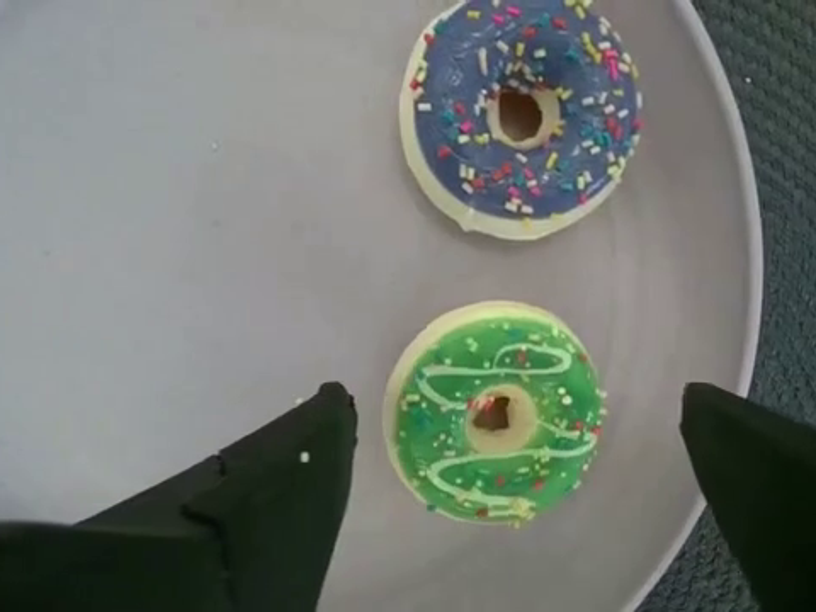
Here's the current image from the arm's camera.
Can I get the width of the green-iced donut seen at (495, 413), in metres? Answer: 0.045 metres.
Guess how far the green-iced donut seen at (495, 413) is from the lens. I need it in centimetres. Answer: 11.2 centimetres.
